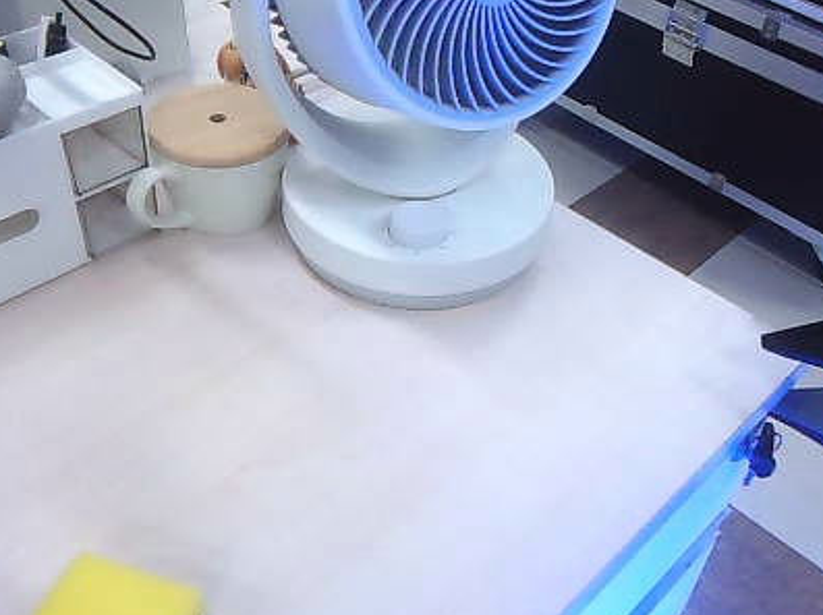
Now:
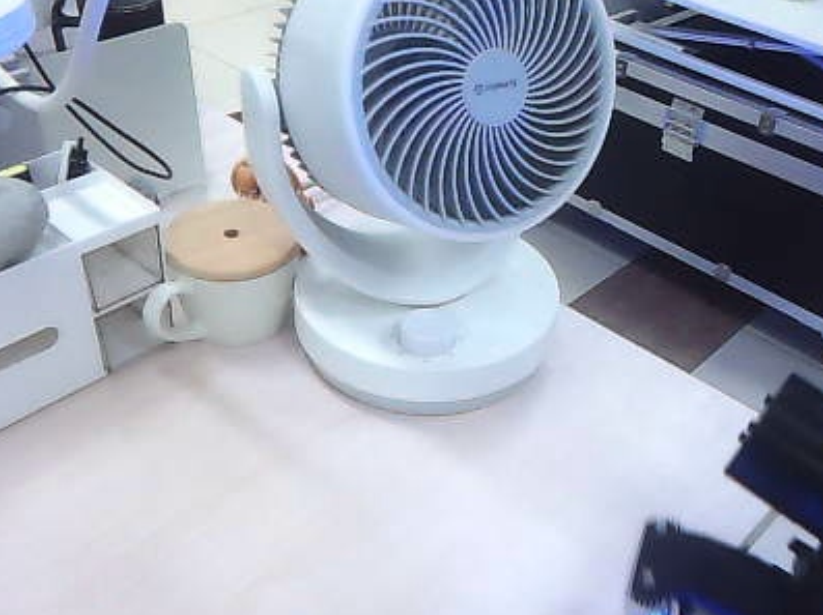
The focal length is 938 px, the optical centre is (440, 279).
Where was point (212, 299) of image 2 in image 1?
[198, 186]
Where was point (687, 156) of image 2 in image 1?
[687, 61]
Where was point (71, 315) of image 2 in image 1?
[52, 198]
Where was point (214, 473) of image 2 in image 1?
[200, 361]
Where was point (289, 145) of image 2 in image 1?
[277, 24]
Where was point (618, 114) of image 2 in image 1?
[619, 15]
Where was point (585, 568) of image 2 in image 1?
[572, 461]
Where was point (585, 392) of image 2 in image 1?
[577, 290]
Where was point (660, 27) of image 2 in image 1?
out of view
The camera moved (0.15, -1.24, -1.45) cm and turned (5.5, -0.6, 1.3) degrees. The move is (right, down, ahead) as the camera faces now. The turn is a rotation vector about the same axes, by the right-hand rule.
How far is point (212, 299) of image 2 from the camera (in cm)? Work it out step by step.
In image 1: (198, 186)
Lens distortion: small
Without the rotation = (198, 186) rotated by (-5.5, 0.6, -1.3) degrees = (209, 282)
Shift in y = 282 − 299 = -17 px
Pixels from centre = 282 − 279 = 3 px
Depth = (focal length × move down − pixels from centre × move ahead) / shift = (938 × (-1.24) − 3 × (-1.45)) / (-17) = (-1163.12 − (-4.35)) / (-17) = -1158.77 / (-17) = 68.2 cm
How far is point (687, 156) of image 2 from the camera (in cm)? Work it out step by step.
In image 1: (687, 61)
Lens distortion: small
Without the rotation = (687, 61) rotated by (-5.5, 0.6, -1.3) degrees = (689, 148)
Shift in y = 148 − 156 = -8 px, too small to triangulate
Estimated depth ≈ 189.7 cm
